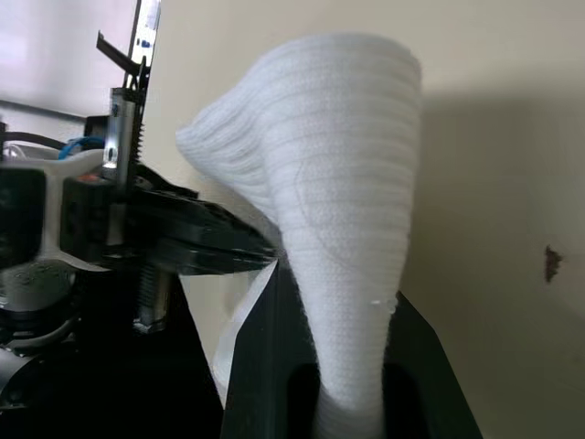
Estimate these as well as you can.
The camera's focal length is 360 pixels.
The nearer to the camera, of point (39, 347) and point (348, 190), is point (348, 190).
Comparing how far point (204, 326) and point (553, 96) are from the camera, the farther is point (204, 326).
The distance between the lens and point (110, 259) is 16.0 centimetres.
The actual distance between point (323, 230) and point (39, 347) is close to 36.7 centimetres.
